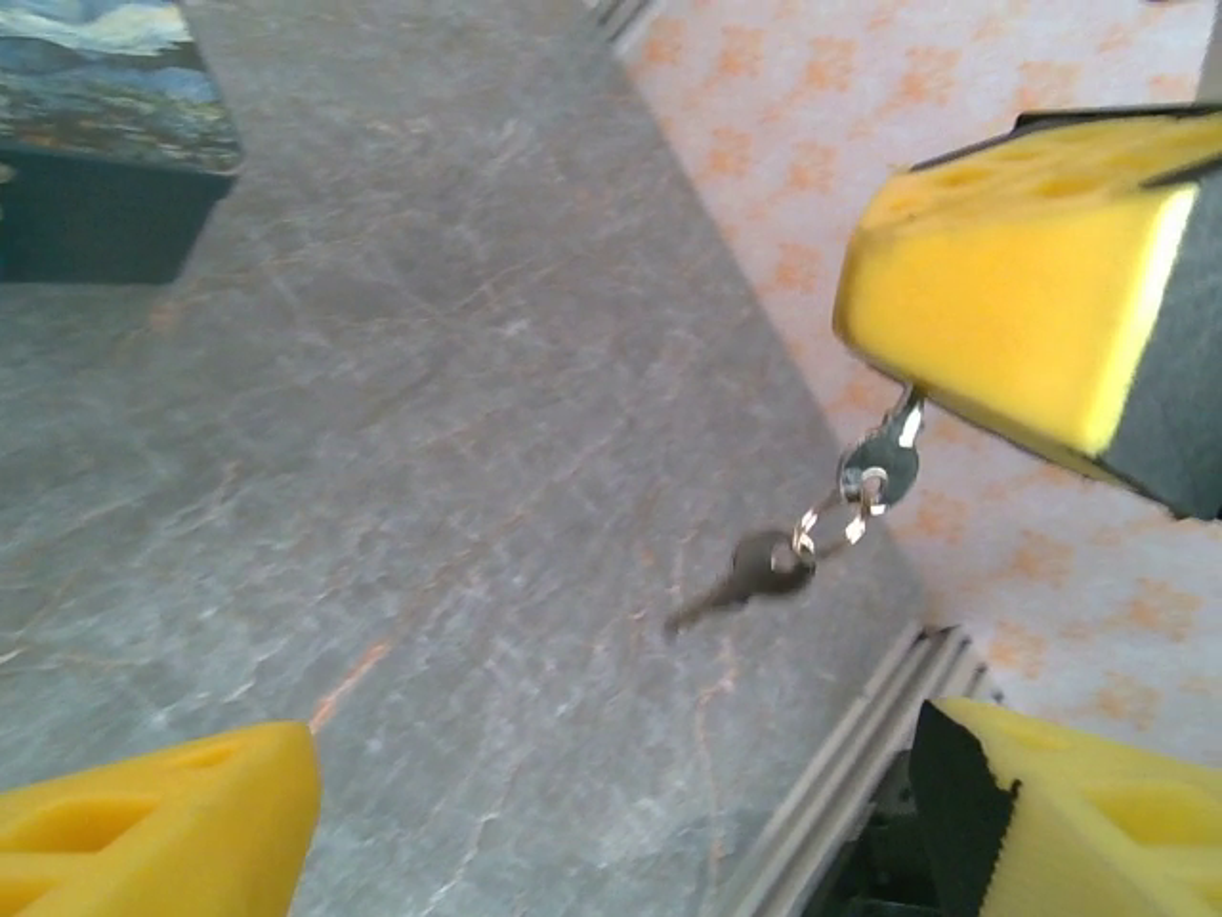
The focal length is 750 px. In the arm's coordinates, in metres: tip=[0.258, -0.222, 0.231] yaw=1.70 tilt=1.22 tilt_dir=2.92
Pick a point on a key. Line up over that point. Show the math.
Key: pixel (884, 463)
Where the gripper would land: (124, 891)
Gap right in the picture ≈ 0.034 m
Gap up in the picture ≈ 0.044 m
Picture right, in the arm's axes = (cos(yaw), sin(yaw)) = (cos(1.70), sin(1.70)) = (-0.129, 0.992)
Picture up, in the arm's axes = (-sin(yaw), cos(yaw)) = (-0.992, -0.129)
Move = gap right · picture right + gap up · picture up = 0.034 · (-0.129, 0.992) + 0.044 · (-0.992, -0.129) = (-0.048, 0.028) m
New position = tip + move = (0.258, -0.222) + (-0.048, 0.028) = (0.210, -0.194) m
Distance to move = √((-0.048)² + 0.028²) = 0.056 m
Already lined up (within 0.02 m)? 0.056 ≥ 0.02, so no
